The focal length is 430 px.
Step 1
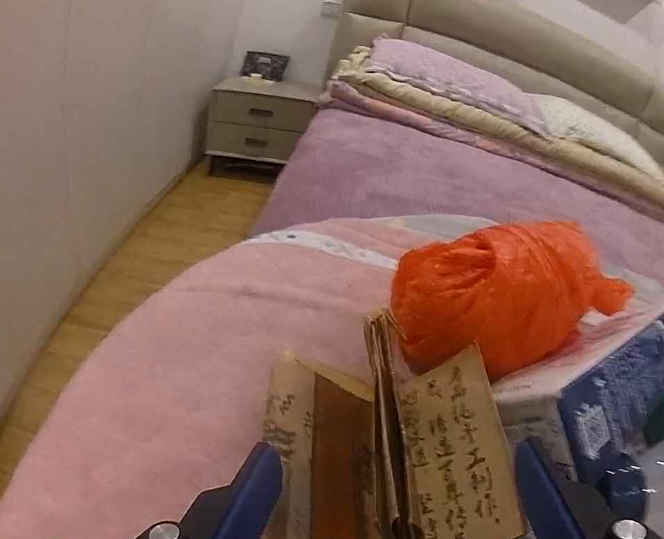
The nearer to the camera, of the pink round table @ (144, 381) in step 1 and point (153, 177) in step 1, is the pink round table @ (144, 381) in step 1.
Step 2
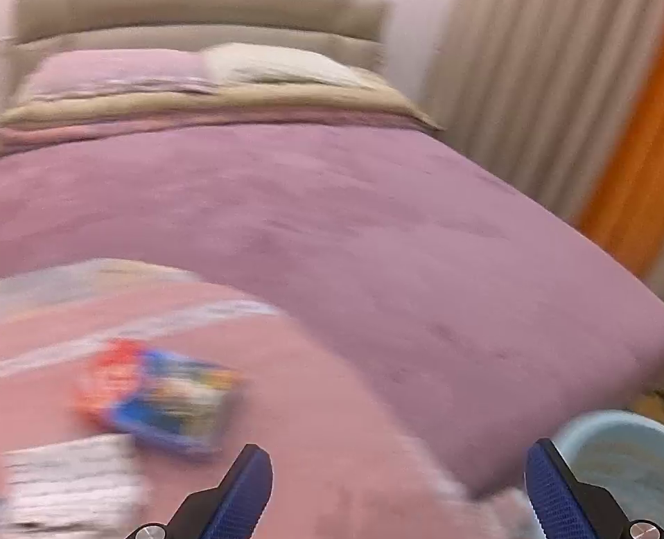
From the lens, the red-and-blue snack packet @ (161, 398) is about 22 cm away.
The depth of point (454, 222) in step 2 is 104 cm.
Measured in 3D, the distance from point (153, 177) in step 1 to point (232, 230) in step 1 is 42 cm.
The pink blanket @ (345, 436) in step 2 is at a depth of 24 cm.
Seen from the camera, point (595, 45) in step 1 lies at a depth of 169 cm.
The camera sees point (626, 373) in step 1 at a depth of 13 cm.
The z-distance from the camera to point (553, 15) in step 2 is 165 cm.
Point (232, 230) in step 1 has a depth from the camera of 165 cm.
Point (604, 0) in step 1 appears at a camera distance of 162 cm.
